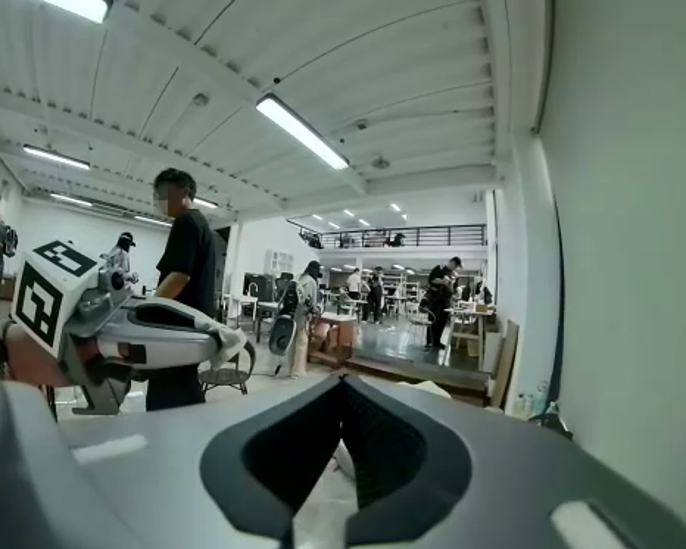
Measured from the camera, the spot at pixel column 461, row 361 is 9 feet away.
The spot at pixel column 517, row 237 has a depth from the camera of 6 feet.
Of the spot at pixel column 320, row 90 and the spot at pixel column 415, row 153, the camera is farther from the spot at pixel column 415, row 153.
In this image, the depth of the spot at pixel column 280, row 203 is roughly 15 feet.
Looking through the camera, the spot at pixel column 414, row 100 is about 5 feet away.
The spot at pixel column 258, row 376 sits 9 feet from the camera.
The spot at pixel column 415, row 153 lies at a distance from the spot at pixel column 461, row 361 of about 9 feet.
